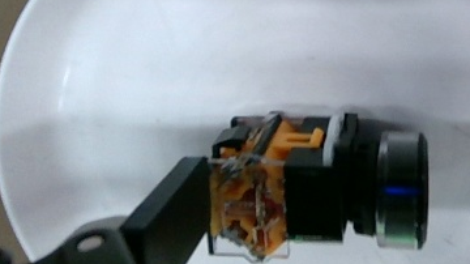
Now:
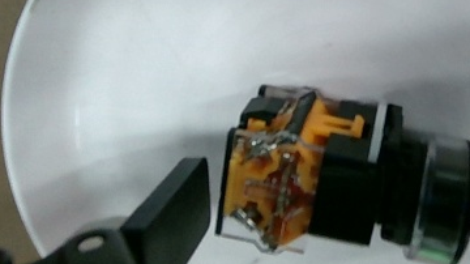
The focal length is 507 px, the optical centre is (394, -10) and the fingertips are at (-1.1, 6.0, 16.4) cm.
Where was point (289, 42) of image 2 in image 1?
[279, 50]
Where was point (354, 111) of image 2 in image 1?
[314, 125]
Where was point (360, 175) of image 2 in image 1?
[323, 173]
